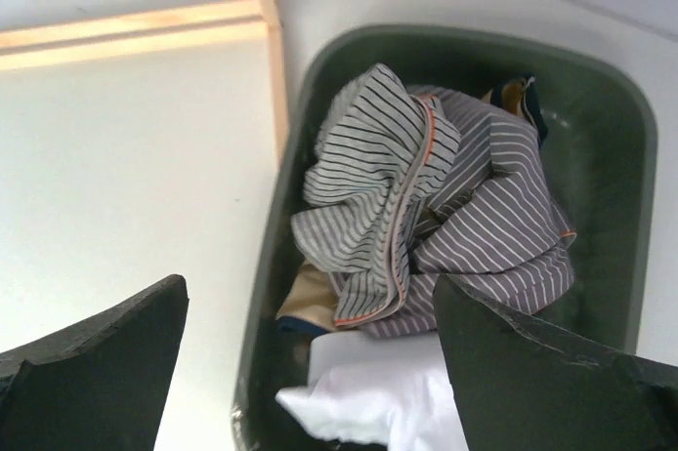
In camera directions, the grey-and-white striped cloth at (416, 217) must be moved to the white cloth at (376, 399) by 3.3 centimeters to the left, 10.4 centimeters down and 4.5 centimeters back.
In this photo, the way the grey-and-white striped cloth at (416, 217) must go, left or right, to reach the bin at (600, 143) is right.
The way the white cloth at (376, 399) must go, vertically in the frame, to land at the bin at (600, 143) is up.
